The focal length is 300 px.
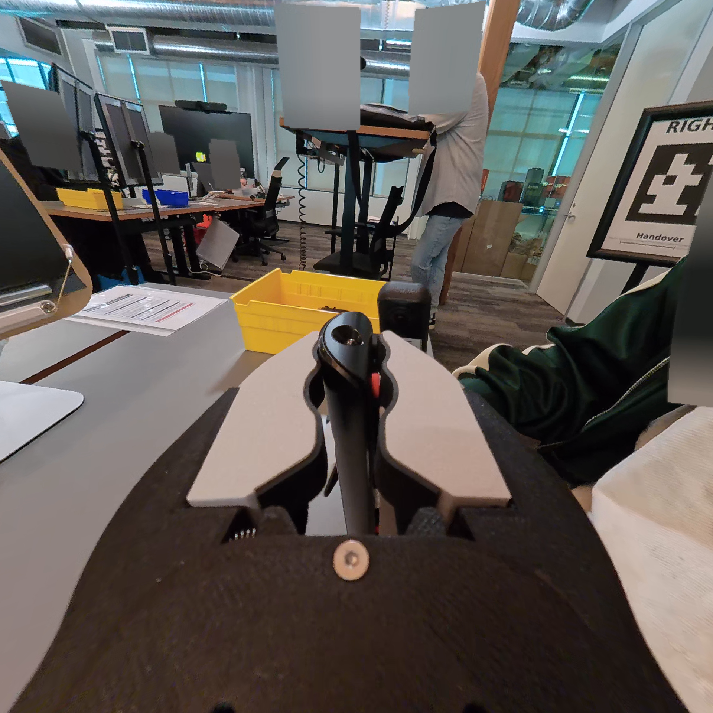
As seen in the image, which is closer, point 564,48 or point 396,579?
point 396,579

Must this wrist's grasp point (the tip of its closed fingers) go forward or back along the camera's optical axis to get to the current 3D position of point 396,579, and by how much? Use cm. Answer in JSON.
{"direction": "back", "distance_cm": 9.7}

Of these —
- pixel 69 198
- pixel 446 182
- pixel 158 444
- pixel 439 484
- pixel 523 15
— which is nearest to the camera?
pixel 439 484

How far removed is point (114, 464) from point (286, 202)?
199.64 inches

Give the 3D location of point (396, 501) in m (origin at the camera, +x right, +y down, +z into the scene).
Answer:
(0.010, 0.036, 0.074)

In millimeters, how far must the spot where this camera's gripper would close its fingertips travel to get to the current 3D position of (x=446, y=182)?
2058

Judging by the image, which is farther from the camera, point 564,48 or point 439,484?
point 564,48

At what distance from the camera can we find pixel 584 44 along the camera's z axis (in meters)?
3.043

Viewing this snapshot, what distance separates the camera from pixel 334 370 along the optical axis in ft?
0.351

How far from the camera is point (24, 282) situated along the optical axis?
30.5cm

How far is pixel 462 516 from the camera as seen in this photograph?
6.1 cm

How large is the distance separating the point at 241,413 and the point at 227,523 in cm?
3.1

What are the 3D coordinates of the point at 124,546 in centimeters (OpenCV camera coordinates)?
(-4.3, 3.5, 5.5)

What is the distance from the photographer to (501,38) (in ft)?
6.723

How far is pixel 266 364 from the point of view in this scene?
104 mm

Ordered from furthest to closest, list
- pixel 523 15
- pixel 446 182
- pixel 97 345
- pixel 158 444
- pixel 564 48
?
pixel 564 48 → pixel 523 15 → pixel 446 182 → pixel 97 345 → pixel 158 444

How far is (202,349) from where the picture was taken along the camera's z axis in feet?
1.755

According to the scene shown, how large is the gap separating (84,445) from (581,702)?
45.1cm

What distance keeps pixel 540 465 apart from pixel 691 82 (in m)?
3.345

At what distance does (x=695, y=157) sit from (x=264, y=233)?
3.833 metres

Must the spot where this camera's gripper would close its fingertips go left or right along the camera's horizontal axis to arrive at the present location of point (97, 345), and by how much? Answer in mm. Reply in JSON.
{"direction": "left", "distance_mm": 444}

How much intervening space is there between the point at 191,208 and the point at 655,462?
10.118 ft

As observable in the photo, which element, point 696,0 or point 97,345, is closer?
point 97,345

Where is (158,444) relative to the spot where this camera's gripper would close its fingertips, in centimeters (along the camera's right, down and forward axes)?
(-22.8, 11.1, 20.2)

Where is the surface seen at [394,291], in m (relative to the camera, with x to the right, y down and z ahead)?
(0.032, -0.054, 0.248)

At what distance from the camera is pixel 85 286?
360 millimetres

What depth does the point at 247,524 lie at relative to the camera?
0.063 m
